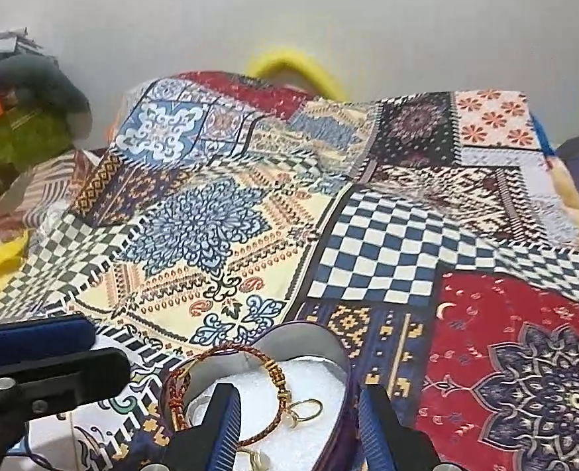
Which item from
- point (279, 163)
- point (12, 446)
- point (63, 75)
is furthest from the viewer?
point (63, 75)

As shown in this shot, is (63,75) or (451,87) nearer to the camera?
(451,87)

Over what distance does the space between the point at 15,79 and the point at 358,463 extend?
68.68 inches

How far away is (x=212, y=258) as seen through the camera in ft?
1.020

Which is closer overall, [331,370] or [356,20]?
[331,370]

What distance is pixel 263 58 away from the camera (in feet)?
4.419

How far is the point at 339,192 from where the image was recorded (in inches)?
14.51

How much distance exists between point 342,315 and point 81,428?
0.178 meters

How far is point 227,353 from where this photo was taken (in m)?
0.208

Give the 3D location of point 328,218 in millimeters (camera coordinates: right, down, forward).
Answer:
(32, -14, 330)

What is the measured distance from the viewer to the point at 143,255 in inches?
13.10

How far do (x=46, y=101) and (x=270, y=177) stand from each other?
1.559 metres

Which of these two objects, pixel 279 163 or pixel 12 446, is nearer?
pixel 12 446

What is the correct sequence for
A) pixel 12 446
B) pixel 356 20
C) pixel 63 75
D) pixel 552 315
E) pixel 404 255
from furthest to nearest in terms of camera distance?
pixel 63 75, pixel 356 20, pixel 404 255, pixel 552 315, pixel 12 446

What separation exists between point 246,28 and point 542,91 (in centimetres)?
102.4

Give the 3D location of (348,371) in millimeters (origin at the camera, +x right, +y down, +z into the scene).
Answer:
(28, 65, 188)

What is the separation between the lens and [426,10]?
1114 millimetres

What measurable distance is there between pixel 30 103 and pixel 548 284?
1.784 meters

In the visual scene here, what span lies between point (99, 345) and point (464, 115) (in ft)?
1.974

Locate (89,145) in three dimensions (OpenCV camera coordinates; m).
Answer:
(-0.918, -0.441, 1.711)

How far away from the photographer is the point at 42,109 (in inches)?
57.09

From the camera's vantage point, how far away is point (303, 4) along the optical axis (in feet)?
3.947

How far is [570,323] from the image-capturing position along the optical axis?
0.217 metres
